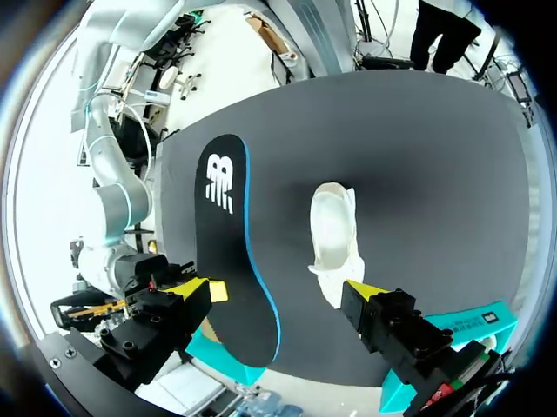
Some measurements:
How far is the spot at (172, 175) from me, looking through this camera? Roughly is fine.
=> approx. 71 centimeters
Need the closer of the spot at (426, 257) and the spot at (160, 84) to the camera.
=> the spot at (426, 257)
Need depth of the spot at (373, 87) from the camera. Roughly is fine.
=> approx. 35 centimeters
How far is the spot at (363, 88) from me, looking through this camera? Roughly is fine.
=> approx. 36 centimeters
Please determine how far apart the spot at (373, 87) and the spot at (426, 257) are. Roughly is fine.
=> approx. 44 centimeters
How distant is the spot at (363, 88) from the spot at (172, 175)? Roughly is fine.
=> approx. 78 centimeters
Checking: how far is the spot at (294, 245) from my camera right now? Roughly is fine.
=> approx. 47 centimeters
At what distance from the camera does the spot at (404, 281) appear? Roughly is fine.
=> approx. 34 centimeters
